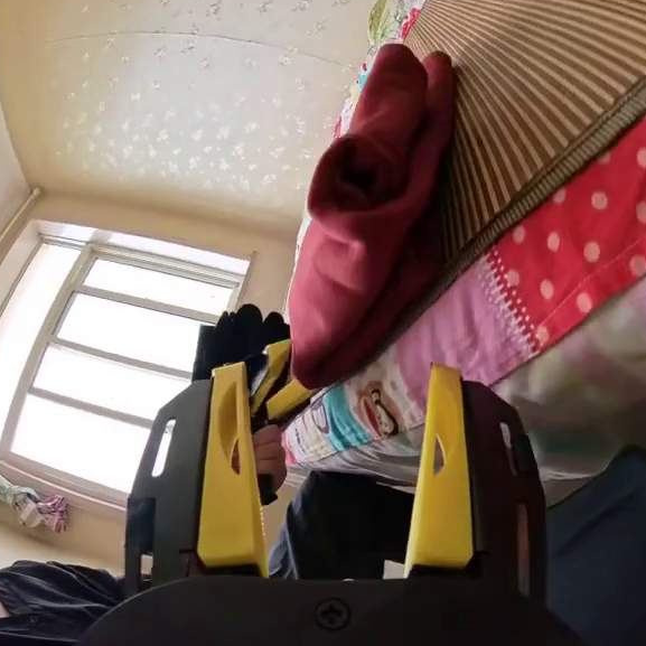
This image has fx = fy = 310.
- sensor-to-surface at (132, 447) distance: 1.94 meters
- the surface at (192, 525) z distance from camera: 0.06 meters
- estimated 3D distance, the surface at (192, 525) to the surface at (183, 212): 2.89 meters
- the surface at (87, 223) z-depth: 2.31 meters
